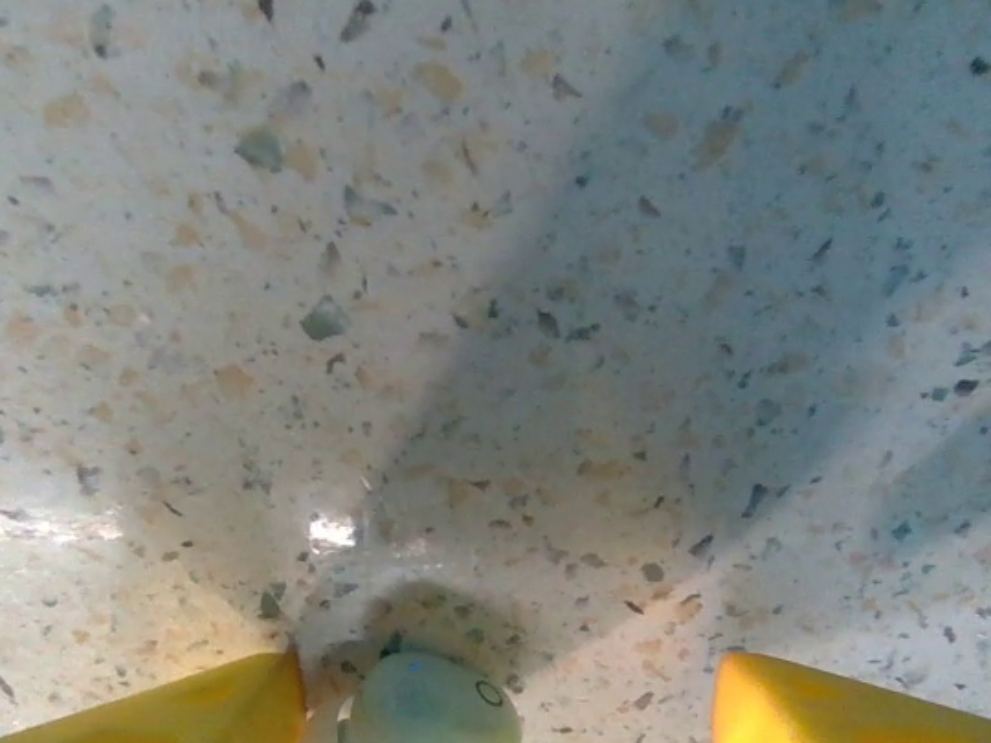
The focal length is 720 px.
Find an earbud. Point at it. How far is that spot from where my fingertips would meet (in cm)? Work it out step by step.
Where the fingertips would meet: pixel (508, 692), depth ≈ 9.3 cm
Earbud: pixel (428, 729), depth ≈ 8.2 cm
Forward = object depth - fingertip depth = 8.2 - 9.3 = -1.1 cm
Right of the fingertips ≈ -0.9 cm
Down from the fingertips ≈ 0.0 cm
Distance = sqrt(forward^2 + right^2 + down^2) = sqrt((-1.1)^2 + (-0.9)^2 + 0.0^2) = 1.4 cm
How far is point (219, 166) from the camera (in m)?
0.066
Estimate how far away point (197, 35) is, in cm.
6.2
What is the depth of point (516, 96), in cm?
6.6
